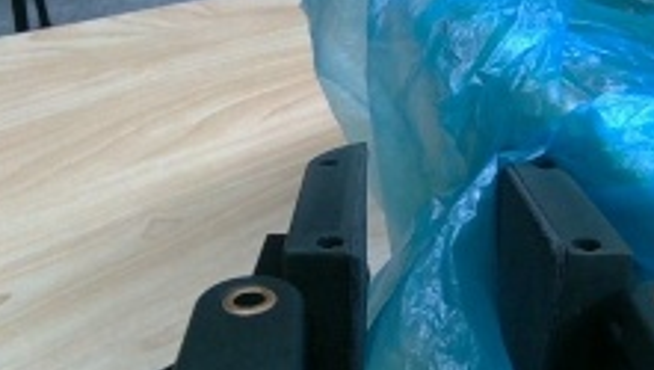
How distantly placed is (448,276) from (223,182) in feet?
0.888

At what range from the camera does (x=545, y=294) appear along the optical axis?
75 mm

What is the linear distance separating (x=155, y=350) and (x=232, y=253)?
0.063 meters

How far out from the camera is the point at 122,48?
43.0cm

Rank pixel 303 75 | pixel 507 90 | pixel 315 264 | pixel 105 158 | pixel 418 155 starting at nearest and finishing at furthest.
pixel 315 264 → pixel 507 90 → pixel 418 155 → pixel 105 158 → pixel 303 75

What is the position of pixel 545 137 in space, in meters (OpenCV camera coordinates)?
(0.034, -0.007, 0.097)

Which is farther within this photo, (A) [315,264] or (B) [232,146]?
(B) [232,146]

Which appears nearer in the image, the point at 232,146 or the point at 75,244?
the point at 75,244

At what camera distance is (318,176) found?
98mm

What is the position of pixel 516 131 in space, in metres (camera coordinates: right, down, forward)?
(0.030, -0.008, 0.100)

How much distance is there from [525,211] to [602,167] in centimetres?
1.8

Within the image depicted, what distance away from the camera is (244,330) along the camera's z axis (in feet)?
0.220

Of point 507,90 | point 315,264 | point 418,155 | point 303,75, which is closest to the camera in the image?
point 315,264

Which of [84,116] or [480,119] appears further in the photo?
[84,116]

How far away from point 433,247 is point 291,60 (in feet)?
1.223

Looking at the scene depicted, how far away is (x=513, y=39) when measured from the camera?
10.7 centimetres

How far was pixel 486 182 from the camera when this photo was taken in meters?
0.097

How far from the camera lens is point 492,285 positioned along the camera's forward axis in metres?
0.095

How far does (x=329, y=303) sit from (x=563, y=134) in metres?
0.046

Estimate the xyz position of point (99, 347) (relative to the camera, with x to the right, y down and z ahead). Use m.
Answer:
(-0.094, 0.068, 0.274)

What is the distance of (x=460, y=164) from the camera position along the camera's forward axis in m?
0.109

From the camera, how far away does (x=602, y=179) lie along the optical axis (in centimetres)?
9.3
